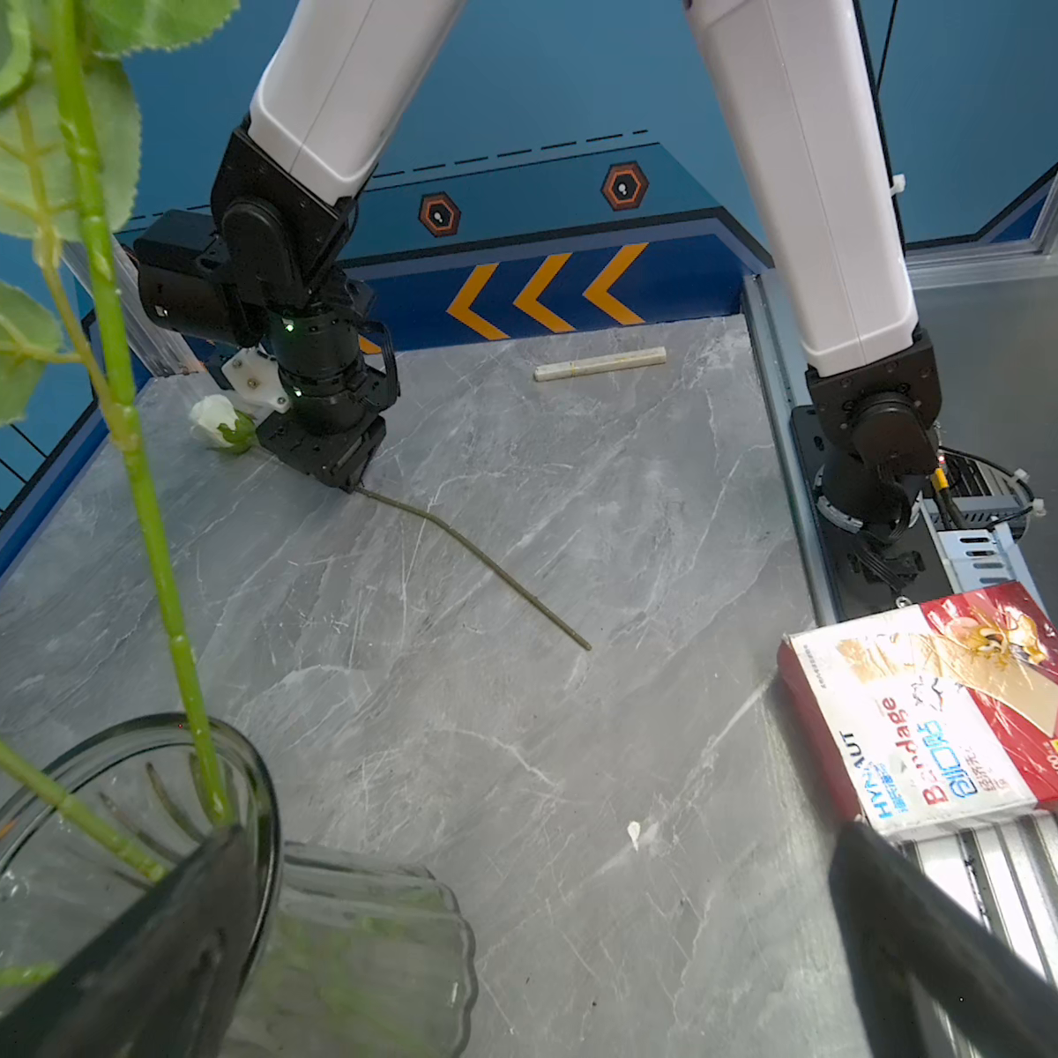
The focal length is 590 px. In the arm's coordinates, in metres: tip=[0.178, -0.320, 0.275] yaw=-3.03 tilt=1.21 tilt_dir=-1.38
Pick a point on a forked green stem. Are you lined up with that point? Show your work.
Forked green stem: pixel (85, 141)
Where the gripper would land if lowered vertically: (638, 1014)
Gap right in the picture ≈ -0.080 m
Gap up in the picture ≈ 0.111 m
Picture right, in the arm's axes = (cos(yaw), sin(yaw)) = (cos(-3.03), sin(-3.03)) = (-0.994, -0.111)
Picture up, in the arm's axes = (-sin(yaw), cos(yaw)) = (0.111, -0.994)
Move = gap right * picture right + gap up * picture up = -0.080 * (-0.994, -0.111) + 0.111 * (0.111, -0.994) = (0.092, -0.101) m
Goal = tip + move = (0.178, -0.320) + (0.092, -0.101) = (0.270, -0.421) m
Length of the move = sqrt(0.092^2 + (-0.101)^2) = 0.137 m
Lined up (within 0.02 m)? 0.137 >= 0.02, so no
